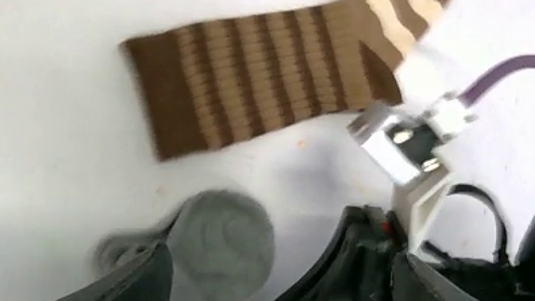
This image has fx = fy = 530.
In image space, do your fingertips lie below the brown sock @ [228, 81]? Yes.
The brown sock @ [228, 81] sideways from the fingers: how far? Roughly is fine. Left: 0.04 meters.
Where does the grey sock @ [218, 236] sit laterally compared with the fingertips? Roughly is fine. Left: 0.04 meters.
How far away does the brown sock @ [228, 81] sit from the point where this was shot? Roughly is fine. 0.32 meters.
